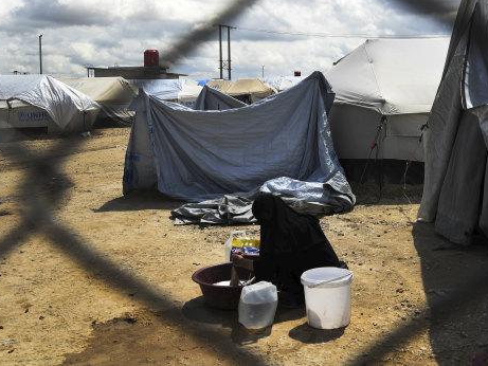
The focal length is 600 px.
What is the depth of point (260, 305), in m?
3.803
